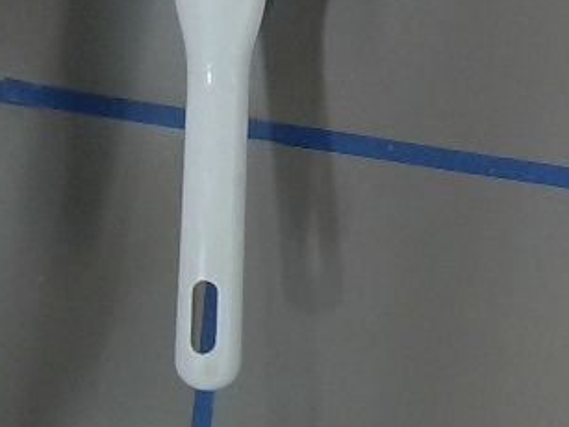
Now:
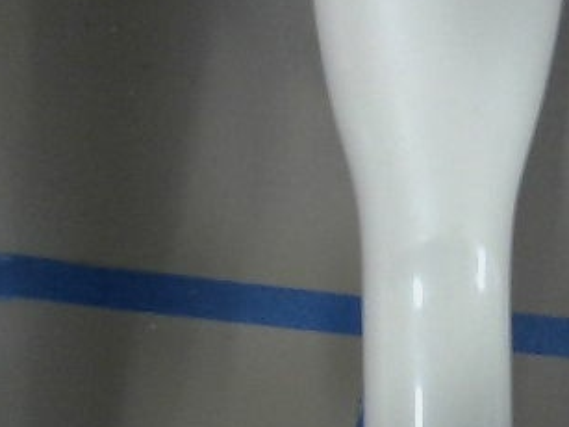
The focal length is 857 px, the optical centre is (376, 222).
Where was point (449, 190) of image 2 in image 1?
[215, 40]
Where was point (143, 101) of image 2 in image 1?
[106, 8]
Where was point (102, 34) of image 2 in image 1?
out of view
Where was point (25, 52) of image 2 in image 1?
out of view
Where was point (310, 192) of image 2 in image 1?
[189, 57]
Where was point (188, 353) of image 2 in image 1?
[130, 141]
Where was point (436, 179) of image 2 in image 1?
[209, 35]
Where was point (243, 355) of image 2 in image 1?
[158, 143]
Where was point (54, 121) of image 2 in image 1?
[63, 17]
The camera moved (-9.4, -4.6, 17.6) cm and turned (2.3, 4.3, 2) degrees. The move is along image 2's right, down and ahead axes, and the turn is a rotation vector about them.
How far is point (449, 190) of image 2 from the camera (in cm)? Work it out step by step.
Same point in image 1: (215, 40)
Lens distortion: small
With the camera's turn undone = (215, 40) rotated by (-2.3, -4.3, -2) degrees = (143, 80)
Shift in x = 143 - 449 = -306 px
Pixels from centre = 143 - 376 = -233 px
Depth = (focal length * move right - pixels from centre * move ahead) / shift = (857 * (-9.4) - (-233) * 17.6) / (-306) = (-8055.8 - (-4100.8)) / (-306) = -3955 / (-306) = 12.9 cm
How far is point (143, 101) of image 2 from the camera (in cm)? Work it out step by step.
Same point in image 1: (106, 8)
Lens distortion: small
With the camera's turn undone = (106, 8) rotated by (-2.3, -4.3, -2) degrees = (29, 50)
Shift in x = 29 - 143 = -114 px
Pixels from centre = 29 - 376 = -347 px
Depth = (focal length * move right - pixels from centre * move ahead) / shift = (857 * (-9.4) - (-347) * 17.6) / (-114) = (-8055.8 - (-6107.2)) / (-114) = -1948.6 / (-114) = 17.1 cm
